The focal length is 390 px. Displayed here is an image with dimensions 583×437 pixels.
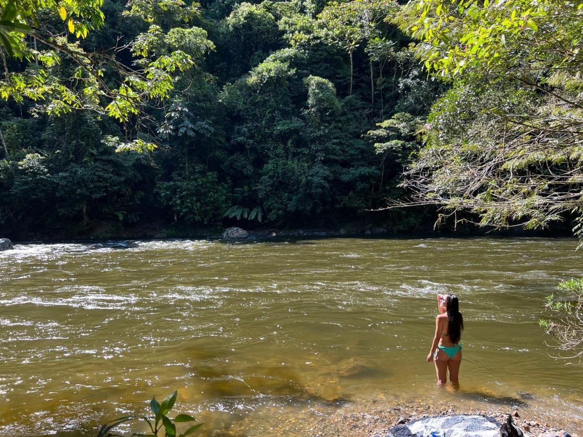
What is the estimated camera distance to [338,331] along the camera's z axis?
249 inches

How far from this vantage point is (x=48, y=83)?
16.6 ft

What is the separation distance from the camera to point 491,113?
494 centimetres

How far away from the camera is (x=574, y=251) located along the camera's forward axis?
13109 millimetres

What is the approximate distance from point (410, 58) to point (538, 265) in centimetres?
1414

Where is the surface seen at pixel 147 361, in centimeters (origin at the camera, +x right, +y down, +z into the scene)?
(-191, 189, 521)

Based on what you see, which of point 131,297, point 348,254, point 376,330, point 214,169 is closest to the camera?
point 376,330

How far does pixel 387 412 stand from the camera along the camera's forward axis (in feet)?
12.5

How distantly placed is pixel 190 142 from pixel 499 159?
20.6 metres

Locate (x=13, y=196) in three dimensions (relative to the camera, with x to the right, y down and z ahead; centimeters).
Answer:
(-1372, -107, 1938)

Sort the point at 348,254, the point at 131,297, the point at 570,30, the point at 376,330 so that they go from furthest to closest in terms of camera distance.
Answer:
the point at 348,254 > the point at 131,297 > the point at 376,330 > the point at 570,30

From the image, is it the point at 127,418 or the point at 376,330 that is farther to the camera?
the point at 376,330

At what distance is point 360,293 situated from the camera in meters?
8.68

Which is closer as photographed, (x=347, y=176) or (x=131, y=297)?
(x=131, y=297)

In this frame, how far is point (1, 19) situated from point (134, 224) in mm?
22369

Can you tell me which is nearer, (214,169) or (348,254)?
(348,254)

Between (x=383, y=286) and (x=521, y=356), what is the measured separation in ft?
13.4

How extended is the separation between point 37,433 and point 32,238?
20.4 metres

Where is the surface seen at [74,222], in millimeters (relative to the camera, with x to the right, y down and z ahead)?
(-11670, 196, 21078)

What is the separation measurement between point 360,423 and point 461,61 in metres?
3.30

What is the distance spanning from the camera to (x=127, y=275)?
1079cm

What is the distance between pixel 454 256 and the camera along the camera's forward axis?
42.7ft

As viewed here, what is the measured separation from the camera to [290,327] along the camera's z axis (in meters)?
6.56
